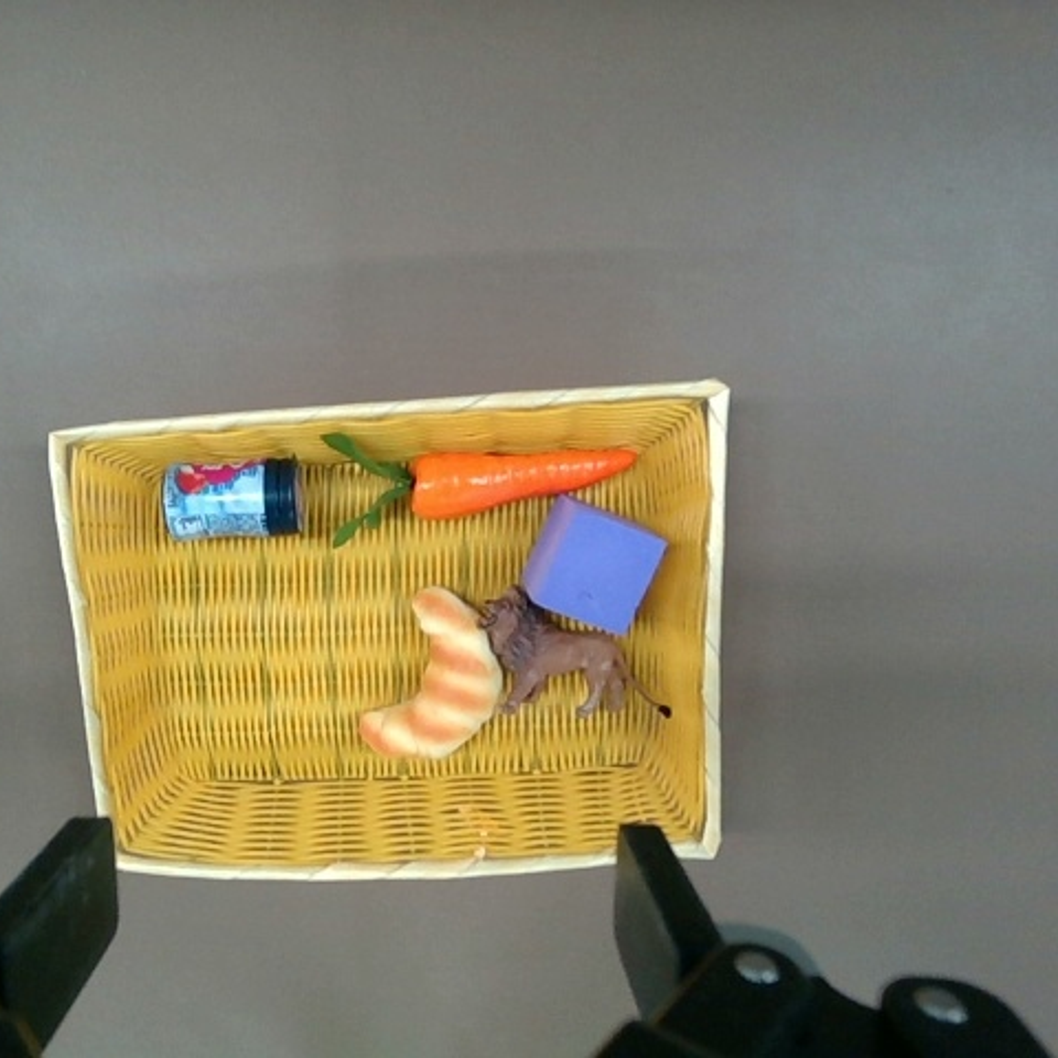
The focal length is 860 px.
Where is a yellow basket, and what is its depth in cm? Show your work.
Pixel: (232, 655)
Endpoints: (80, 664), (718, 618)
Apparent size = sqrt((718 - 80)^2 + (664 - 618)^2) = 640 px
Physical size ≈ 38.5 cm
Depth = focal length * physical size / apparent size = 860 * 38.5 / 640 = 51.7 cm
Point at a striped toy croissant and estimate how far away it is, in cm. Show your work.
Pixel: (461, 684)
Endpoints: (409, 754), (473, 611)
Apparent size = sqrt((473 - 409)^2 + (754 - 611)^2) = 157 px
Physical size ≈ 10.2 cm
Depth = focal length * physical size / apparent size = 860 * 10.2 / 157 = 55.9 cm
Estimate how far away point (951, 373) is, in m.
0.539
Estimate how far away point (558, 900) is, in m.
0.600
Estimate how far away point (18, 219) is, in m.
0.538
